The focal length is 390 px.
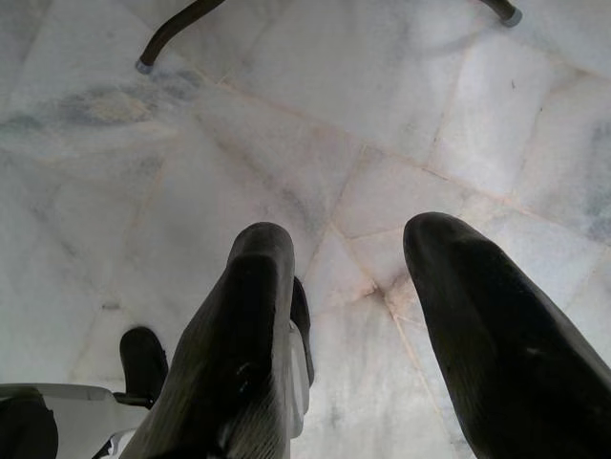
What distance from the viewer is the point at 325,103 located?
0.663m

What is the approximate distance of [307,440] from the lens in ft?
2.088

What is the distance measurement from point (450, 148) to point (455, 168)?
35mm

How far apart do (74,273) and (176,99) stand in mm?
356

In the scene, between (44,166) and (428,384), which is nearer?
(428,384)

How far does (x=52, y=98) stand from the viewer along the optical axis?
70.0 centimetres

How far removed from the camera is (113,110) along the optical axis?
68.9 centimetres

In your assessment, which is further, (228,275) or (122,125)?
(122,125)

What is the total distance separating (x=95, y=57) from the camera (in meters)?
0.696

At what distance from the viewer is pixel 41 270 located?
26.87 inches

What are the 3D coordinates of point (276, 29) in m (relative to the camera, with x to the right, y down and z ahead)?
(-0.052, -0.348, 0.678)

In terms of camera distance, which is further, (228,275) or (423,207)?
(423,207)

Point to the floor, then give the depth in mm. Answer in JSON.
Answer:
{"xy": [287, 125], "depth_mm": 666}

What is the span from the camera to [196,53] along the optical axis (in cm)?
68.4

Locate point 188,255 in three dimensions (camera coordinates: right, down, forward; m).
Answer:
(-0.202, 0.052, 0.665)

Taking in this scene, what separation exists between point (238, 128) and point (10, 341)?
55.2 cm

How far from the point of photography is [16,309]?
68.1cm

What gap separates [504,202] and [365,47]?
0.353 m
